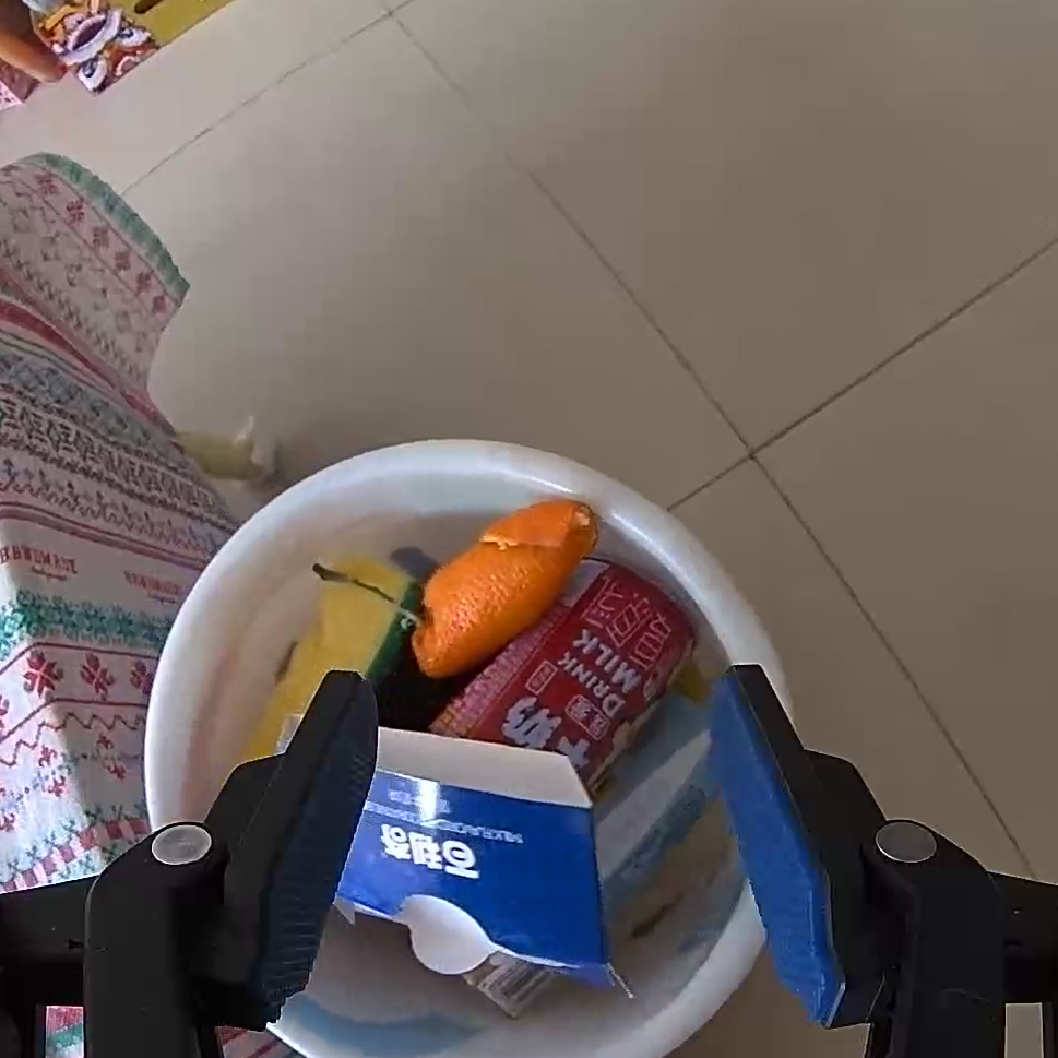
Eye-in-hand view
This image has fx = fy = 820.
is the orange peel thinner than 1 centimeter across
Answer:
no
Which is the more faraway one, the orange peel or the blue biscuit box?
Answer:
the orange peel
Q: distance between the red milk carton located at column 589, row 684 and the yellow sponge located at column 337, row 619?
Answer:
about 8.2 centimeters
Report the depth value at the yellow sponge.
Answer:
about 24.7 centimeters
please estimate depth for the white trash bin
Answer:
about 22.7 centimeters
